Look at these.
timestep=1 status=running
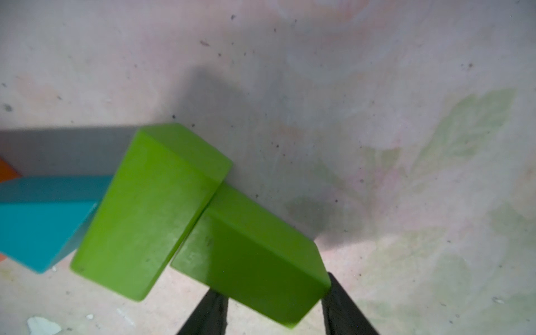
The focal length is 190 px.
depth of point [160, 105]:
8 cm
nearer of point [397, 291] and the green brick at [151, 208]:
the green brick at [151, 208]
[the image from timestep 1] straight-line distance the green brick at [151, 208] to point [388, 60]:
11 cm
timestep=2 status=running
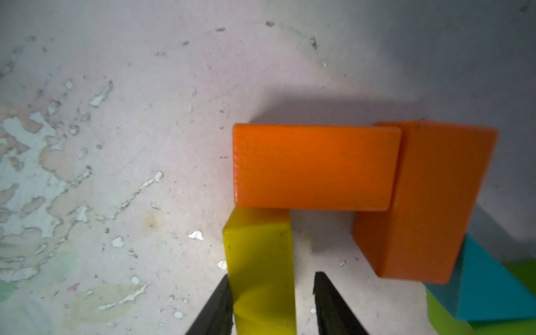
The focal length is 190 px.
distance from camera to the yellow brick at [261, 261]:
8 cm
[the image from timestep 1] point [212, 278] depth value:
8 cm
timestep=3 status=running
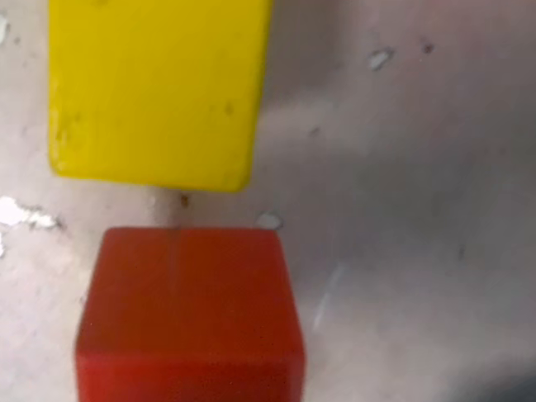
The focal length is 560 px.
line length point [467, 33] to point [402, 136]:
2 cm
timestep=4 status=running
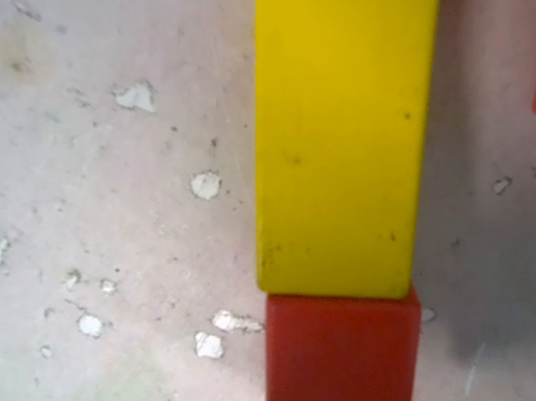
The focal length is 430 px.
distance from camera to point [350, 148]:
7 cm
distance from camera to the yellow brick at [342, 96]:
7 cm
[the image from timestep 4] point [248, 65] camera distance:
10 cm
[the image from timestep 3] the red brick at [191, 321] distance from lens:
8 cm
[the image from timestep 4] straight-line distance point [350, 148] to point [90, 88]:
6 cm
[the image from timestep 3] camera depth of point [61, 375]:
12 cm
